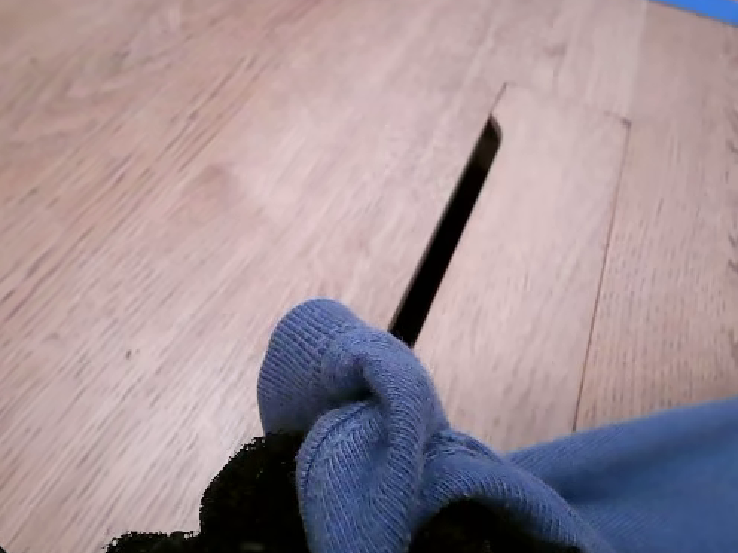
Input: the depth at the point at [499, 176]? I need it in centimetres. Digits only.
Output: 29.3
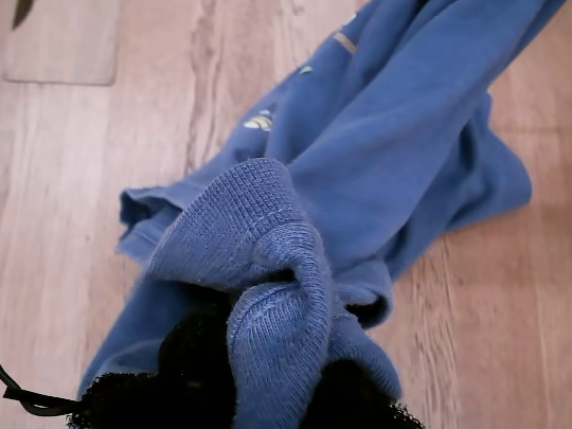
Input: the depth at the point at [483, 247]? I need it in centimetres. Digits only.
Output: 30.6
